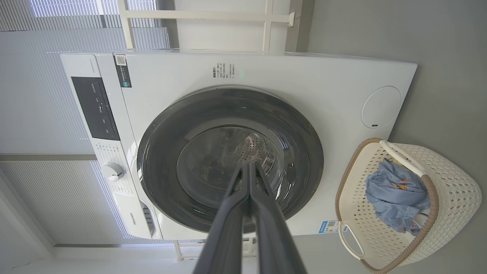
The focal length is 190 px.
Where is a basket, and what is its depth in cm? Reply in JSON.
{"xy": [391, 248], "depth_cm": 44.5}
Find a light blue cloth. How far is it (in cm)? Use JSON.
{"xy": [396, 192], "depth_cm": 37.0}
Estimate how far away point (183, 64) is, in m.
0.367
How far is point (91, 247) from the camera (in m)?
2.289
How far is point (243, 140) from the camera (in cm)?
50.7
